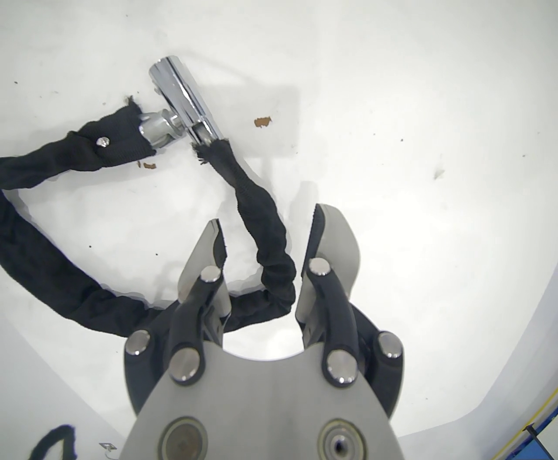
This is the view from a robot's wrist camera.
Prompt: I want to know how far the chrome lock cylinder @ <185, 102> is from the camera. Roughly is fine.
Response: 11 cm

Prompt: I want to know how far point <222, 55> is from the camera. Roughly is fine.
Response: 12 cm

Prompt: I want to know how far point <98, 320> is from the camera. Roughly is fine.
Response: 16 cm

